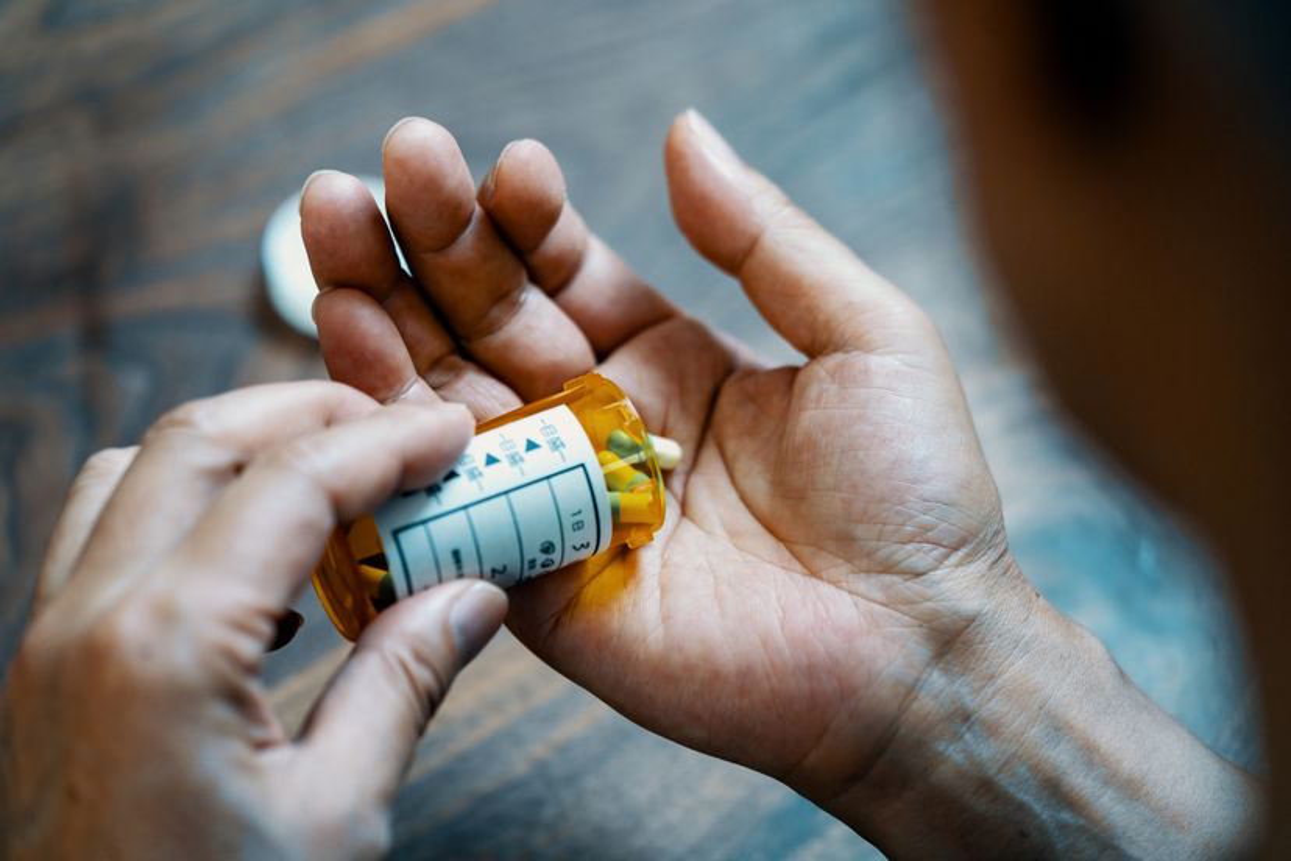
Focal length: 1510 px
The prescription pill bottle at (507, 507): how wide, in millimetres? About 30 millimetres across.
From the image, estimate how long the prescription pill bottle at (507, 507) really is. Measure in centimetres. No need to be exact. It's about 7 centimetres long.
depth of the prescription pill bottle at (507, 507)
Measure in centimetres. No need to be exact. About 28 centimetres.
